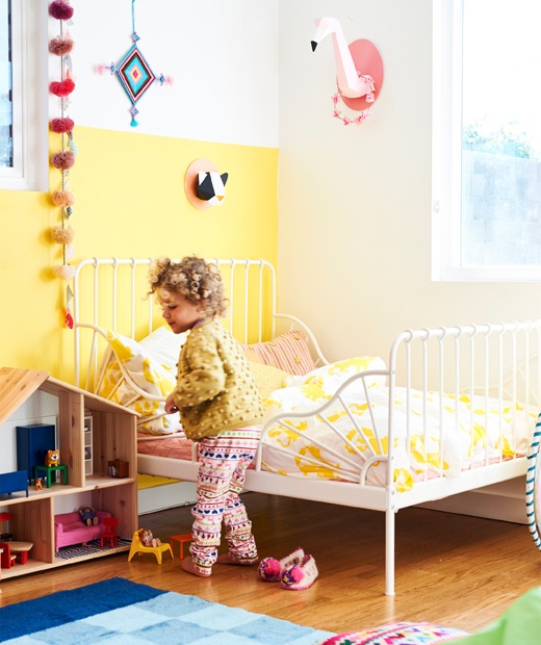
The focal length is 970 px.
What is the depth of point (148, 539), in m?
3.02
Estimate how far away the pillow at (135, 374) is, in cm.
327.5
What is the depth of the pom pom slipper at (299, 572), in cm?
270.7
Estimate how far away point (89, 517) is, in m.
3.19
